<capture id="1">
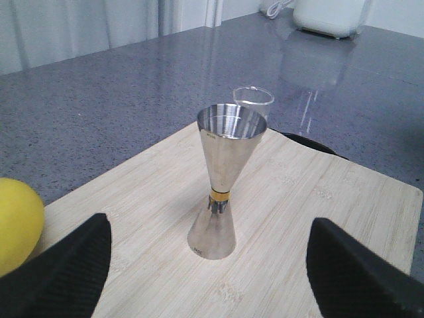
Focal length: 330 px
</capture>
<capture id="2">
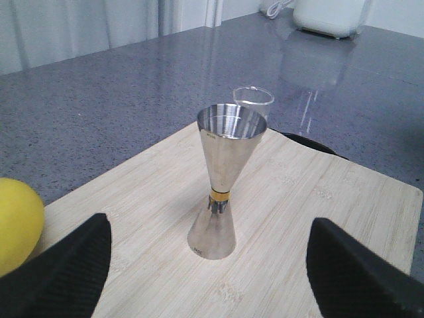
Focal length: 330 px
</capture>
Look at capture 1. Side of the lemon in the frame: left.
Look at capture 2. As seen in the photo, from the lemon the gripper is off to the right.
